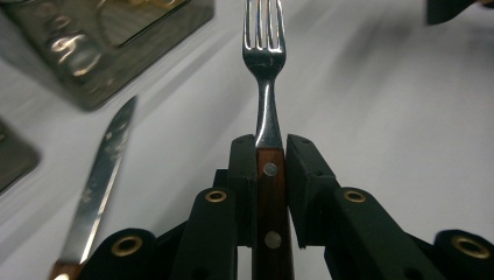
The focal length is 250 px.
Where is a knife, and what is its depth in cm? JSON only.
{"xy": [68, 266], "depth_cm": 12.5}
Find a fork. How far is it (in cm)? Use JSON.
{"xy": [265, 54], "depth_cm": 13.1}
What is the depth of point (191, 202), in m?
0.15
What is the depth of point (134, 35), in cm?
16.9
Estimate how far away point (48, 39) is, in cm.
12.6
